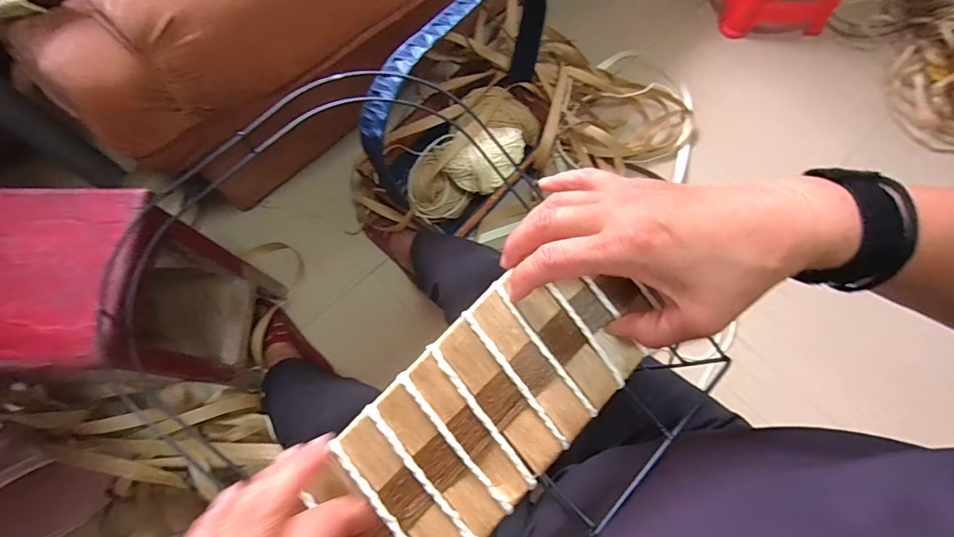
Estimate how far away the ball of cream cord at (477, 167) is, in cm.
86.3
